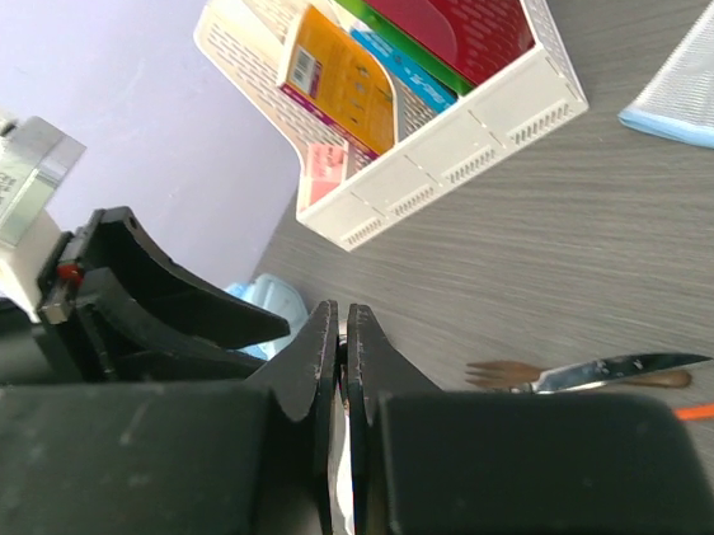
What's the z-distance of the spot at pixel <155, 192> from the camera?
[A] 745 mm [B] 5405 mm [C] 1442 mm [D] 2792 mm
[A] 745 mm
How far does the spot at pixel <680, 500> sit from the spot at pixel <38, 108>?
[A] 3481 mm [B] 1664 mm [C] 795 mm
[C] 795 mm
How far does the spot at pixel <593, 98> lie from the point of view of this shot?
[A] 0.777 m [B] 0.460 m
[B] 0.460 m
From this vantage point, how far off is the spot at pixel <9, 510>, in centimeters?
3.0 cm
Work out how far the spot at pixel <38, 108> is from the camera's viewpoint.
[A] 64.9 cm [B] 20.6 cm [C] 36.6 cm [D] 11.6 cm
[A] 64.9 cm
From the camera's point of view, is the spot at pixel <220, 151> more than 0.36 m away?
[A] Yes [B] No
[A] Yes
